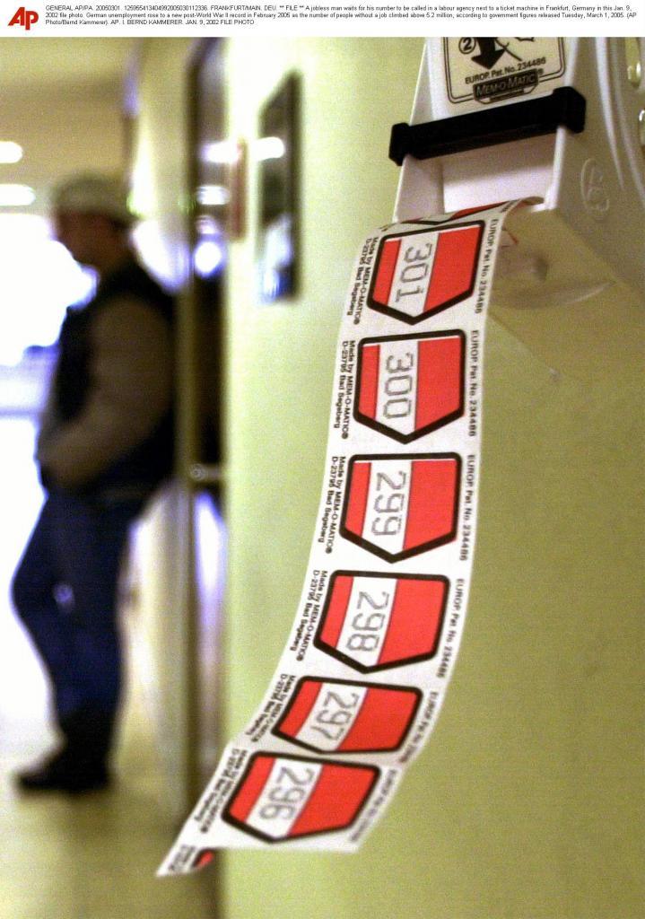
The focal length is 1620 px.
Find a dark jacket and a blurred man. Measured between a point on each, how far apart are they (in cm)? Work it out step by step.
Dark jacket: pixel (112, 389), depth: about 455.0 cm
Blurred man: pixel (96, 477), depth: about 461.6 cm
Offset across the image: about 25.4 cm
Depth offset = 461.6 - 455.0 = 6.6 cm
Straight-line distance = sqrt(offset across the image^2 + depth offset^2) = sqrt(25.4^2 + 6.6^2) = 26.2 cm
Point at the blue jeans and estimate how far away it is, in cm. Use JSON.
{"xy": [76, 599], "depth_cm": 469.6}
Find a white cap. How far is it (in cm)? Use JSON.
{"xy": [92, 196], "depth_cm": 489.4}
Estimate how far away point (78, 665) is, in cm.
479.4
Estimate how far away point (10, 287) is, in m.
4.784
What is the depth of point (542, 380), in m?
2.405
